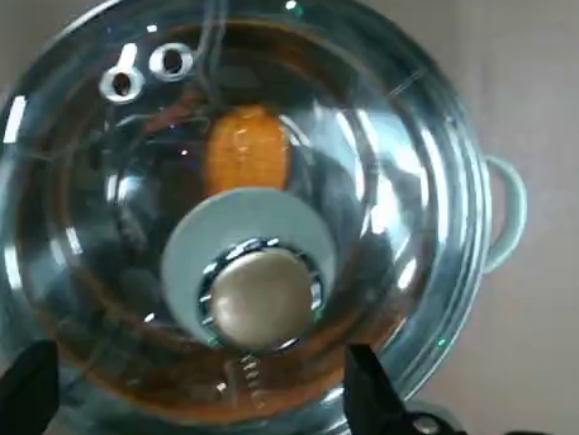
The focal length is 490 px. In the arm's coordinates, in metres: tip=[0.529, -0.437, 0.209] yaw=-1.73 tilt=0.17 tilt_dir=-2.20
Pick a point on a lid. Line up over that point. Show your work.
Lid: pixel (324, 181)
Spot straight below the gripper: (198, 317)
Error right in the image ≈ 0.081 m
Error up in the image ≈ 0.029 m
Image right, in the arm's axes = (cos(yaw), sin(yaw)) = (cos(-1.73), sin(-1.73)) = (-0.159, -0.987)
Image up, in the arm's axes = (-sin(yaw), cos(yaw)) = (0.987, -0.159)
Move = error right * image right + error up * image up = 0.081 * (-0.159, -0.987) + 0.029 * (0.987, -0.159) = (0.016, -0.085) m
Target = tip + move = (0.529, -0.437) + (0.016, -0.085) = (0.545, -0.522) m
Length of the move = sqrt(0.016^2 + (-0.085)^2) = 0.086 m
Lined up already (within 0.02 m)? 0.086 >= 0.02, so no
